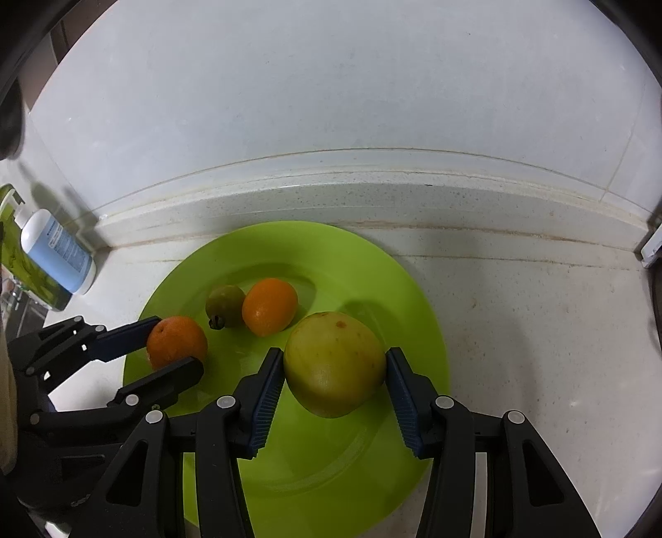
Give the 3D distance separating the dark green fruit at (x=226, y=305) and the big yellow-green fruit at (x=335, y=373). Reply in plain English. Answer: Somewhere around 88 mm.
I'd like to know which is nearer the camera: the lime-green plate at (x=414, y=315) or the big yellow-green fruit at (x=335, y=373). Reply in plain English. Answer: The big yellow-green fruit, I think.
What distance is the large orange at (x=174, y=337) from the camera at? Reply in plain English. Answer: That's 127 mm.
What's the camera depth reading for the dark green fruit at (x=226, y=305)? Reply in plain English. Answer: Roughly 149 mm from the viewpoint.
